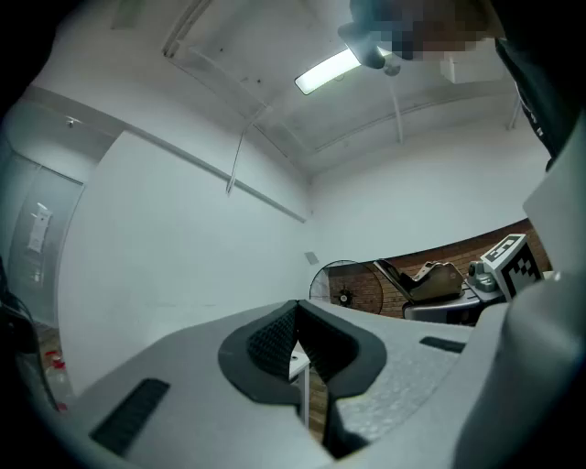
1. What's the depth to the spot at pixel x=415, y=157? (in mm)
Approximately 1487 millimetres.
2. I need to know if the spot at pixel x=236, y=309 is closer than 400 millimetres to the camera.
nope
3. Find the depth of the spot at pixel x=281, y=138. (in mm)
The depth is 1985 millimetres.
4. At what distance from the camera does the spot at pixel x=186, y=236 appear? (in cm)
The camera is 85.6 centimetres from the spot at pixel x=186, y=236.
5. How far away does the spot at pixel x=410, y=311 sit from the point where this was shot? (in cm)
It's roughly 14.4 centimetres from the lens.
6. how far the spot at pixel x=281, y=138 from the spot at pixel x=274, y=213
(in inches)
It comes to 52.1 inches.
